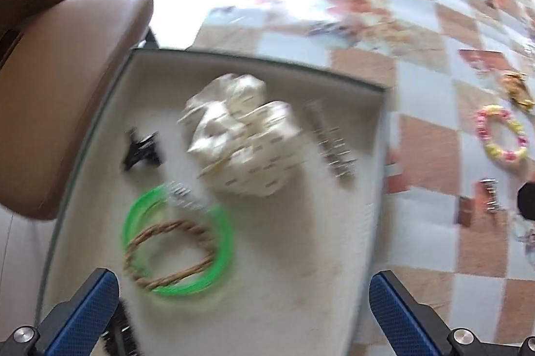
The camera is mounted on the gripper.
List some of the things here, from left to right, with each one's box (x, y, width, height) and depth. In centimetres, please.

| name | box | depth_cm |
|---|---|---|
| green bracelet | [122, 185, 111, 111] | 20.0 |
| black hair clip | [123, 128, 39, 43] | 20.8 |
| brown braided bracelet | [124, 219, 92, 72] | 19.8 |
| white scrunchie | [178, 74, 127, 123] | 18.7 |
| silver hair clip | [304, 100, 52, 78] | 21.0 |
| silver hair clip | [480, 178, 20, 36] | 19.7 |

